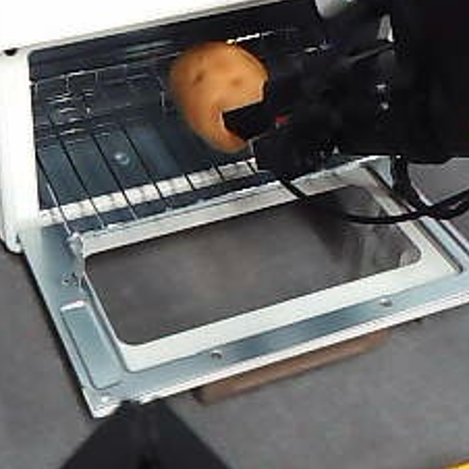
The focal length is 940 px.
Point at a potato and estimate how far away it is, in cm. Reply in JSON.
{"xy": [212, 88], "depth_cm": 63.3}
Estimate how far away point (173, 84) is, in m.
0.673
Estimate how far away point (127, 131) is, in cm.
73.1
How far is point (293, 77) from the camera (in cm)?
55.9
